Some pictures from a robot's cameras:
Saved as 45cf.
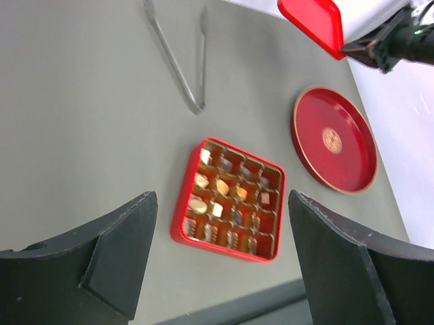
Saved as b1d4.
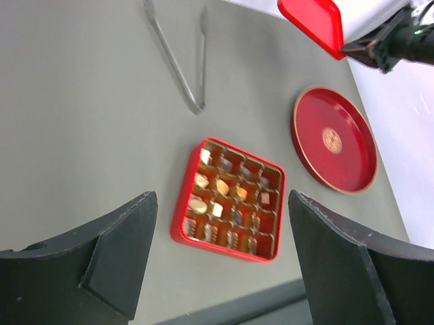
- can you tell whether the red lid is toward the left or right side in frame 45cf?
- Right.
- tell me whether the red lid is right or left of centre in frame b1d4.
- Right.
